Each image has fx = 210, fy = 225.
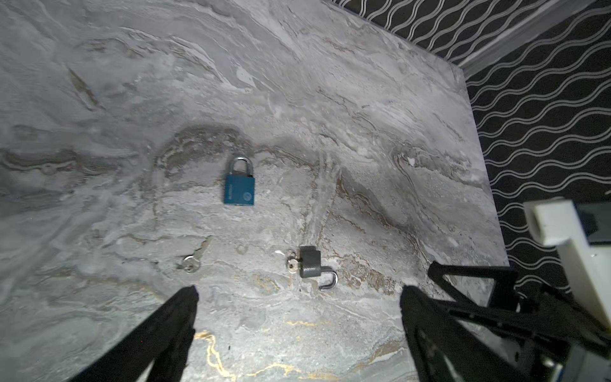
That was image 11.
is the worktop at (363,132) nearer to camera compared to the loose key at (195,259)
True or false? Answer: False
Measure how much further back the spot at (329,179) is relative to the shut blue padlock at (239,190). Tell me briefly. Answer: Around 8.0 cm, I think.
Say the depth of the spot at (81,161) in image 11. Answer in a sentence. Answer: It's about 22.0 cm away.
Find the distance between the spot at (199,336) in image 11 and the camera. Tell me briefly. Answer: Depth: 22.9 cm.
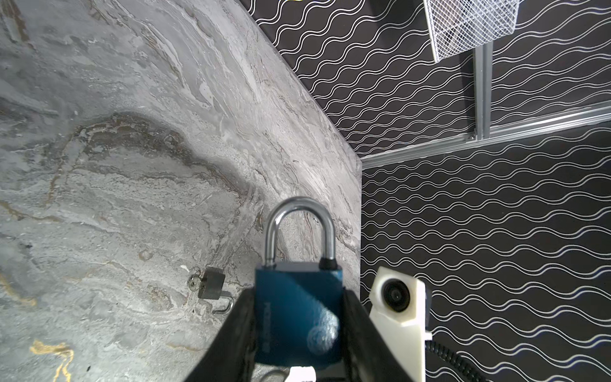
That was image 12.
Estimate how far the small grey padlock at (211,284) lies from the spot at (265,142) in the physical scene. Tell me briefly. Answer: Just about 25.5 cm.
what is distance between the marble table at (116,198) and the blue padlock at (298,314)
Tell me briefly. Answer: Straight line: 25.5 cm.
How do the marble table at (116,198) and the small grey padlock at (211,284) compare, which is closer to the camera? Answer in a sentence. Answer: The closer one is the marble table.
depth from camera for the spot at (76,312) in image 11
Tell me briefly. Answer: Around 19.5 cm.
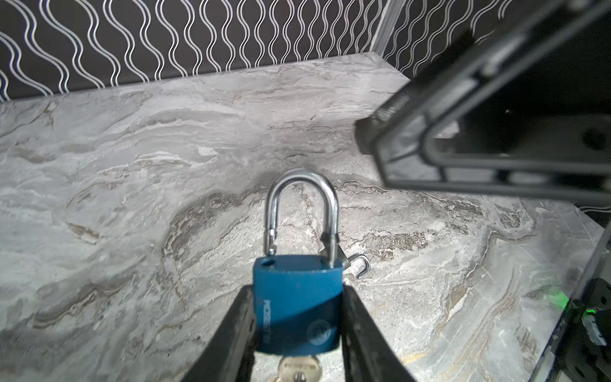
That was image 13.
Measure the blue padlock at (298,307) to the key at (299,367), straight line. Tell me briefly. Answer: Roughly 2.4 cm in a straight line.
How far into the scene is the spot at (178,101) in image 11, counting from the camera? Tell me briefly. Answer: About 27.5 cm from the camera.
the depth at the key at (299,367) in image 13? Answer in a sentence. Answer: The key at (299,367) in image 13 sits about 8.6 cm away.
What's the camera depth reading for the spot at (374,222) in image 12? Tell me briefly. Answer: 81.1 cm.
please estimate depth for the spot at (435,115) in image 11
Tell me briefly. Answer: Estimated at 52.6 cm.
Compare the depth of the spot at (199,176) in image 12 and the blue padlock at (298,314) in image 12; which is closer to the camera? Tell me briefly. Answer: Looks like the blue padlock at (298,314) in image 12.
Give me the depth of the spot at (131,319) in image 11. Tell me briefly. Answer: About 21.0 cm from the camera.
